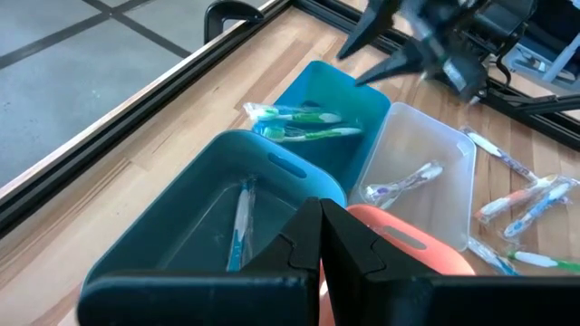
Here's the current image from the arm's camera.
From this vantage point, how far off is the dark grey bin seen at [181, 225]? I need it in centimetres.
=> About 29.4 cm.
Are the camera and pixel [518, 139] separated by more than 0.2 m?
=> Yep.
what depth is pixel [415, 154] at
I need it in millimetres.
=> About 449 mm.
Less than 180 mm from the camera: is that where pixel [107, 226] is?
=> Nope.
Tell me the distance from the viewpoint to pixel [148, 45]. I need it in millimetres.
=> About 1675 mm.
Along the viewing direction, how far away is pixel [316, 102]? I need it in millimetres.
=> About 459 mm.
